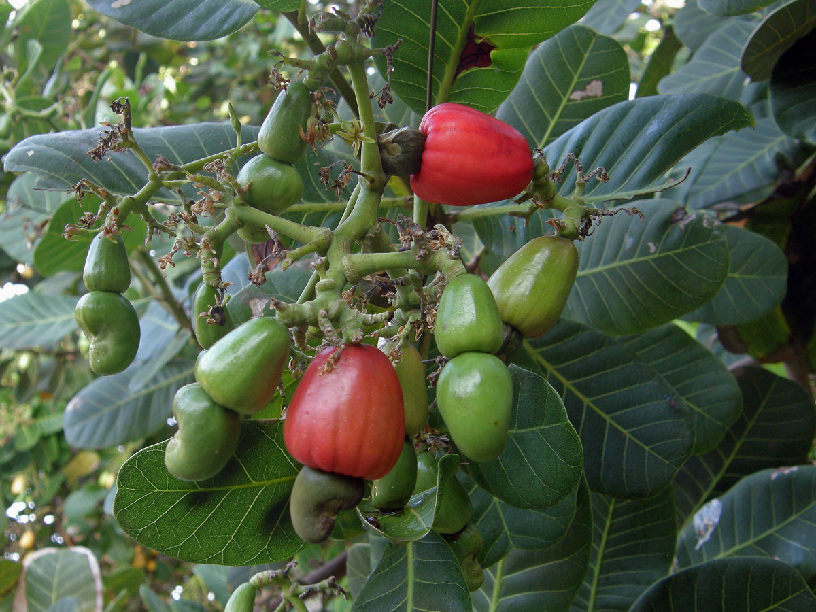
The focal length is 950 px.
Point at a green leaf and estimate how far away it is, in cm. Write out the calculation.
Position in the image: (642, 141)
Edge pixels: (554, 167), (742, 107)
Span in pixels = √((742 - 554)² + (167 - 107)²) = 197 px
Physical span ≈ 9.0 cm
Depth = focal length × physical span / span in pixels = 950 × 9.0 / 197 = 43.4 cm
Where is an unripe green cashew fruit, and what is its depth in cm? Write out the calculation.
Position in the image: (476, 404)
Edge pixels: (469, 352), (483, 460)
Span in pixels = √((483 - 469)² + (460 - 352)²) = 109 px
Physical span ≈ 3.5 cm
Depth = focal length × physical span / span in pixels = 950 × 3.5 / 109 = 30.5 cm
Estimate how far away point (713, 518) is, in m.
0.578
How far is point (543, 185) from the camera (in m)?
0.371
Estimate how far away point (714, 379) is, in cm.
55.4
